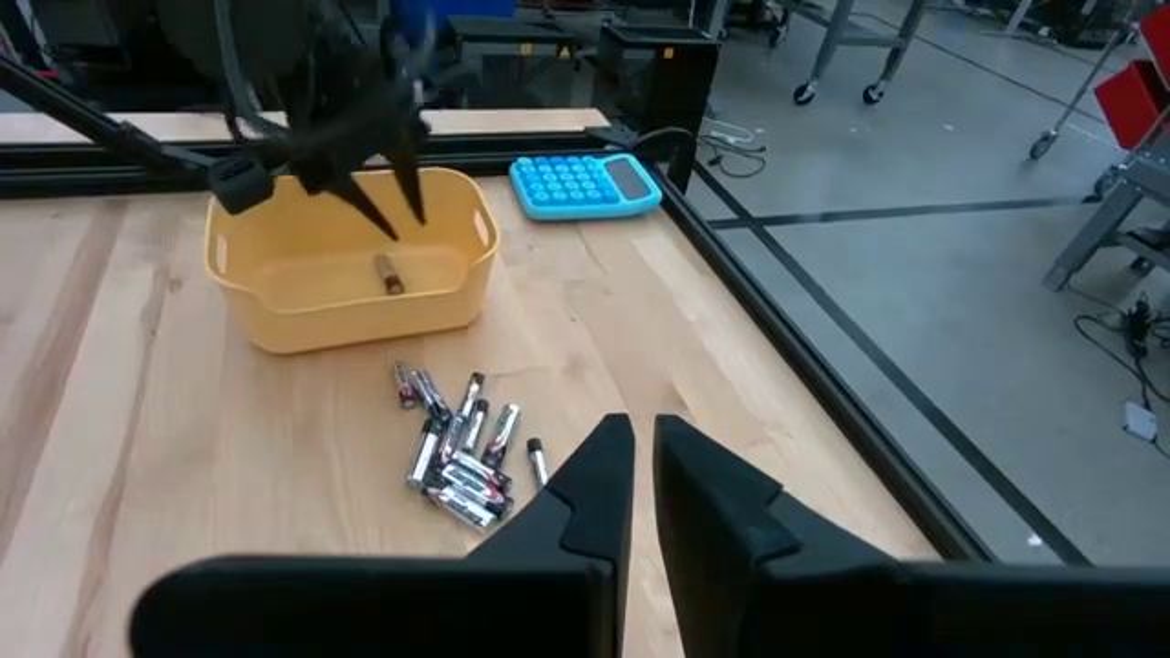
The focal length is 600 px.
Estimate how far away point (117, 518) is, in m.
0.339
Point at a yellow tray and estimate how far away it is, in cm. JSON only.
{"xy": [289, 249], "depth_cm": 51.6}
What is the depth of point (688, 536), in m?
0.080
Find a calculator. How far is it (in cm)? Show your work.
Location: (571, 189)
Opposite edges: (516, 190), (657, 184)
Apparent span = sqrt((657 - 516)^2 + (190 - 184)^2) = 141 px
True span ≈ 15.9 cm
Distance from the camera = focal length * true span / apparent span = 600 * 15.9 / 141 = 67.7 cm
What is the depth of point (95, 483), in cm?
35.2
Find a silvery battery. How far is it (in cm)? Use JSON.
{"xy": [445, 496], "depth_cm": 36.4}
